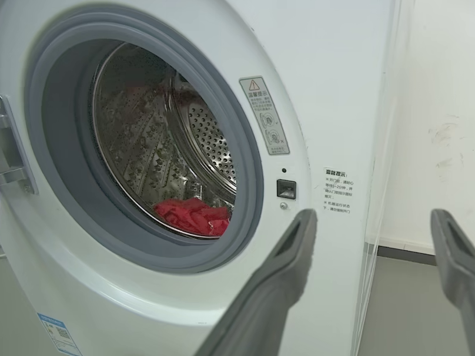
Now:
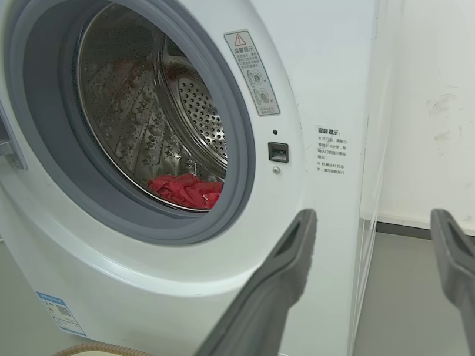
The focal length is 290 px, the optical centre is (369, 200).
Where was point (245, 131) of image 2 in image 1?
[255, 168]
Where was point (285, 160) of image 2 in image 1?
[293, 196]
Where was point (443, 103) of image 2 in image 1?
[445, 131]
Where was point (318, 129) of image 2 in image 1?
[326, 171]
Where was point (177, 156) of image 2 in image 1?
[184, 179]
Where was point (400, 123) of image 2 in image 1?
[402, 149]
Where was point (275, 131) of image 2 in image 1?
[284, 170]
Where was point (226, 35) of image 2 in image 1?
[241, 80]
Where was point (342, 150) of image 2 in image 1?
[348, 191]
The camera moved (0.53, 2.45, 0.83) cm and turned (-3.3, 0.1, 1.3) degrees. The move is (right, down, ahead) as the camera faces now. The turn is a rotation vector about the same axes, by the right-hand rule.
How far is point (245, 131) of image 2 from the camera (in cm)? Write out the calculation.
Same point in image 1: (255, 168)
Lens distortion: small
With the camera's turn undone = (255, 168) rotated by (3.3, -0.1, -1.3) degrees = (253, 154)
Parallax in y = 154 - 131 = 23 px
Pixels from centre = 154 - 200 = -46 px
Depth = (focal length * move down - pixels from centre * move ahead) / parallax = (290 * 2.45 - (-46) * 0.83) / 23 = (710.5 - (-38.18)) / 23 = 748.68 / 23 = 32.6 cm
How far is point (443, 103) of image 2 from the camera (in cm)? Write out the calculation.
Same point in image 1: (445, 131)
Lens distortion: small
With the camera's turn undone = (445, 131) rotated by (3.3, -0.1, -1.3) degrees = (444, 111)
Parallax in y = 111 - 103 = 8 px, too small to triangulate
Depth by eye ~ 85.2 cm
